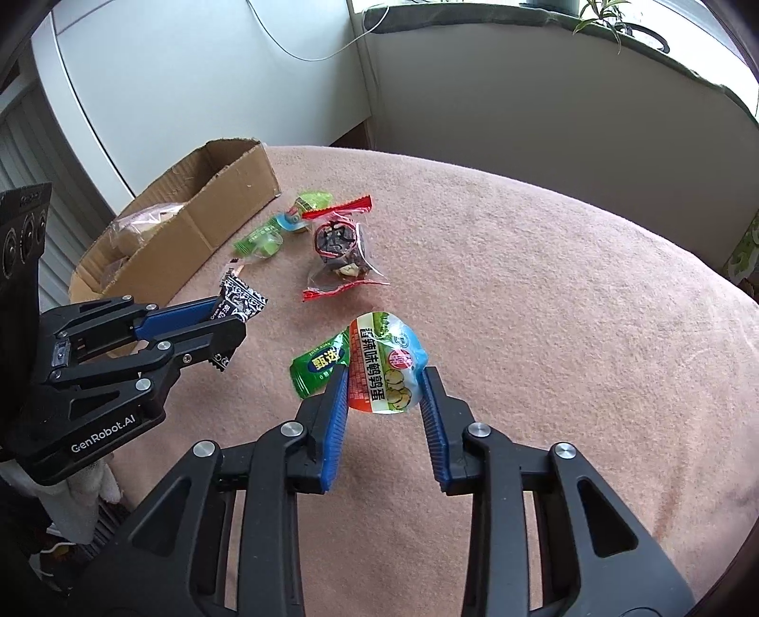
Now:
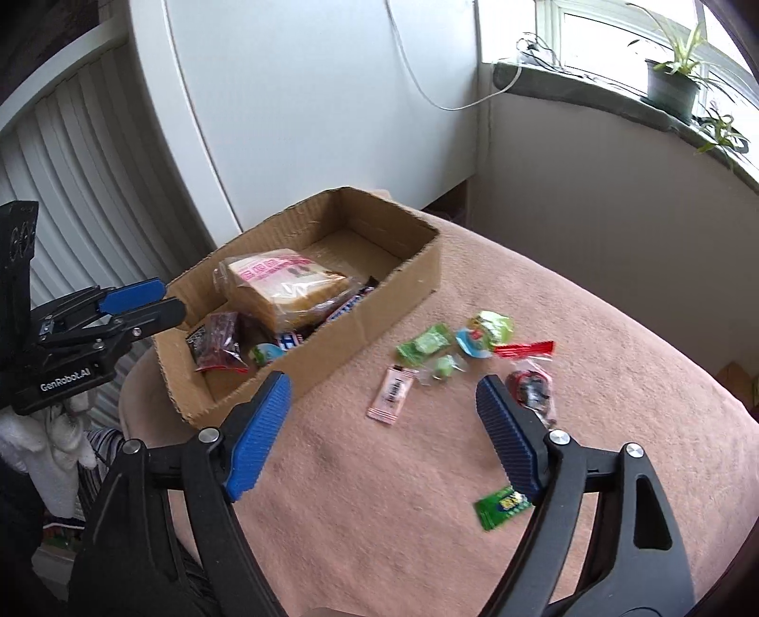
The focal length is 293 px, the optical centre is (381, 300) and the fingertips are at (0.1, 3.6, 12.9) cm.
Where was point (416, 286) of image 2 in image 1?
[246, 190]
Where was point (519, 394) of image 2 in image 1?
[319, 243]
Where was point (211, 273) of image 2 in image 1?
[108, 235]
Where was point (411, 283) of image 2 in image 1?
[238, 188]
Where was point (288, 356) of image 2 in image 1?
[133, 260]
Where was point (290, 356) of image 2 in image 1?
[135, 260]
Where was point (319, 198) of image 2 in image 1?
[191, 157]
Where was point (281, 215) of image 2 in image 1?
[161, 178]
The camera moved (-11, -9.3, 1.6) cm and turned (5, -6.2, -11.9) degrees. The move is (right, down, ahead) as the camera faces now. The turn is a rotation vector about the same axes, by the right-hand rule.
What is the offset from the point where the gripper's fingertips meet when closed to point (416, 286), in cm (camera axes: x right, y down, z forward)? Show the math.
Same point in image 1: (246, 190)
Lens distortion: too large to triangulate
Depth ≈ 25.4 cm
Right of the camera = (x − centre x) × depth ÷ focal length = (416 − 381) × 25.4 ÷ 293 = 3.0 cm
Down from the camera = (y − centre y) × depth ÷ focal length = (286 − 300) × 25.4 ÷ 293 = -1.2 cm
From the fingertips = (right, down, depth) − fingertips = (3.0, -1.2, 25.4) − (0.1, 3.6, 12.9) = (2.9, -4.8, 12.5) cm
Would the fingertips close on that exact spot? no
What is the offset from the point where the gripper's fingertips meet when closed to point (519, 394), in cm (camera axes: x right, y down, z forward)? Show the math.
Same point in image 1: (319, 243)
Lens distortion: too large to triangulate
Depth ≈ 17.9 cm
Right of the camera ≈ 9.6 cm
Down from the camera ≈ 6.6 cm
From the fingertips = (right, down, depth) − fingertips = (9.6, 6.6, 17.9) − (0.1, 3.6, 12.9) = (9.5, 3.0, 5.0) cm
Would the fingertips close on that exact spot? no
